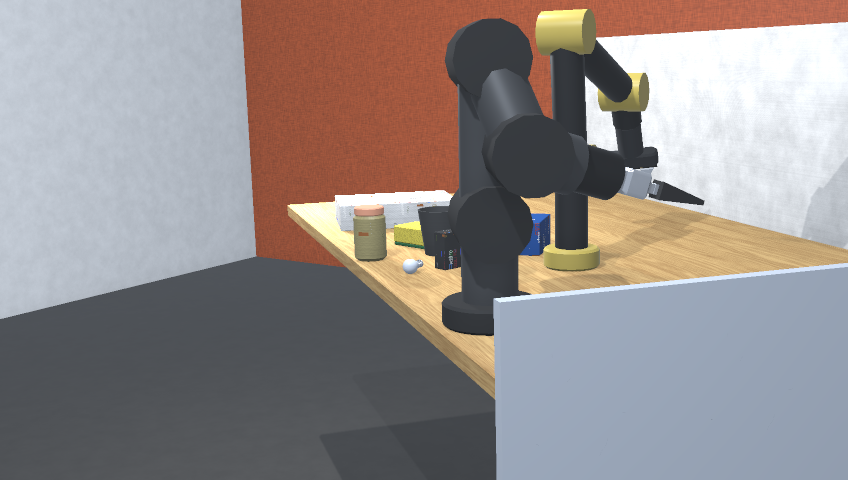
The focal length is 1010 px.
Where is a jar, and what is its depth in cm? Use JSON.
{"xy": [369, 233], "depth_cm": 186.9}
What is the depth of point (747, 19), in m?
3.99
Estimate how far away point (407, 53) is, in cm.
496.9
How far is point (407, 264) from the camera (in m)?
1.75
